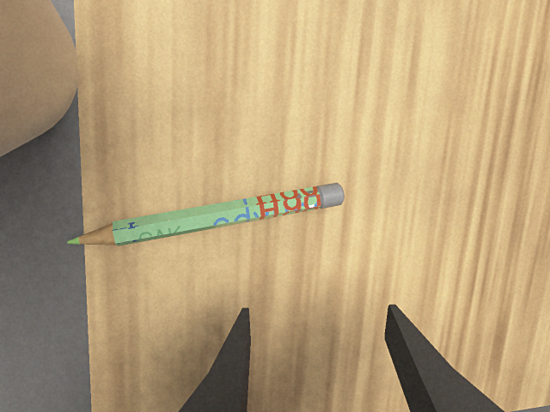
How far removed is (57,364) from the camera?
0.148 meters

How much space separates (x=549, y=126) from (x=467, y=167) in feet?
0.151

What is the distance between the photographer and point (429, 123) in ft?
0.543

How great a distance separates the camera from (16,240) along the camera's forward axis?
13.5 cm

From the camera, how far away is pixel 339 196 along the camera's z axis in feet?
0.498

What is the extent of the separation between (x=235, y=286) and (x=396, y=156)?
8.6 centimetres

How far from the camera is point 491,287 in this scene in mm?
194

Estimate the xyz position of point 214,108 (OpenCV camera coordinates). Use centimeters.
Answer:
(-2.2, -3.5, 14.2)

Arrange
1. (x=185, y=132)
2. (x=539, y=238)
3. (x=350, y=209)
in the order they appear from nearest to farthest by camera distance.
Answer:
(x=185, y=132)
(x=350, y=209)
(x=539, y=238)

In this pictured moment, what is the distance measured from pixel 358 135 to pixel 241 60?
54 millimetres

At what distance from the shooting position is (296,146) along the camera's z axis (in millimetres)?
153

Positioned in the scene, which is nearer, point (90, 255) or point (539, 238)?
point (90, 255)

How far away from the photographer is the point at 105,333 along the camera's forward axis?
0.490 ft

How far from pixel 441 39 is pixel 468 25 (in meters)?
0.014

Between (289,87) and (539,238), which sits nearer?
(289,87)

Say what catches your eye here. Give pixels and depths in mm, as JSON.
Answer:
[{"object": "pencil", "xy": [213, 215], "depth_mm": 142}]

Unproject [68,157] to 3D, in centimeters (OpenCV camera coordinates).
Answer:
(-7.0, -1.6, 13.4)

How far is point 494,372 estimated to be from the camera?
0.679ft
